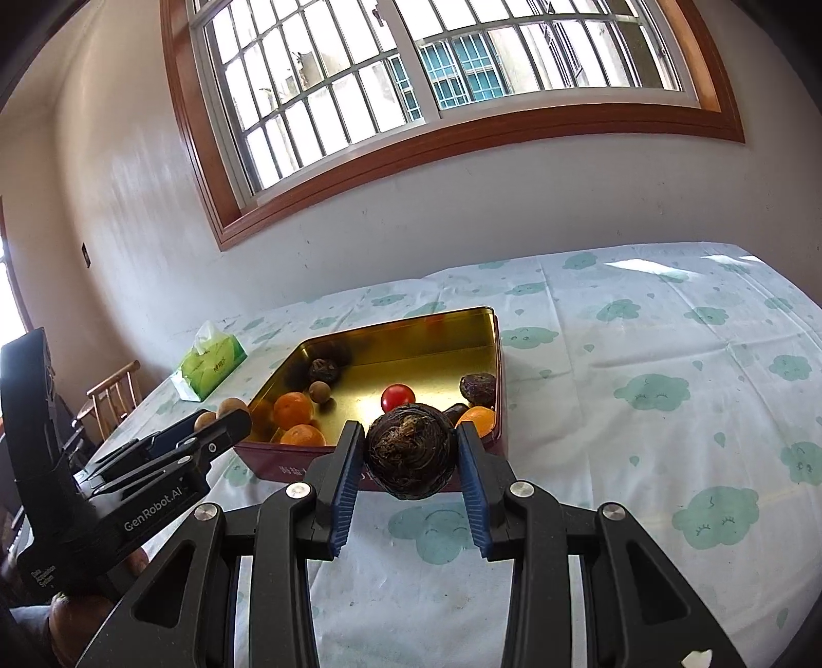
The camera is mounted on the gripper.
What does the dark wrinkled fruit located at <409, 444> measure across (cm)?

3.3 centimetres.

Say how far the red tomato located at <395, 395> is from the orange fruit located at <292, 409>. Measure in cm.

10.6 centimetres.

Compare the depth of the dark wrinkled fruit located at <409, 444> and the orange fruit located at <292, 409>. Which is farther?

The orange fruit.

